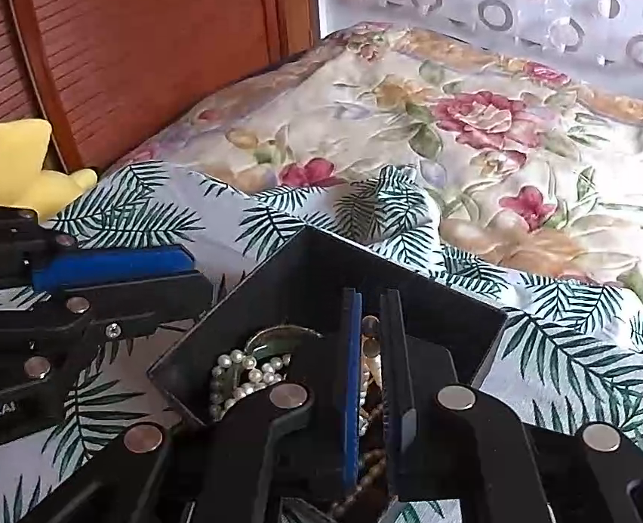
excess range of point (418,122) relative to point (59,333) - 85 centimeters
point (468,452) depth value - 7 centimeters
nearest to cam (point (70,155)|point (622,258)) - point (622,258)
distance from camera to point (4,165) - 53 centimeters
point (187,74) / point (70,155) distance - 36 centimeters
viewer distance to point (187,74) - 106 centimeters
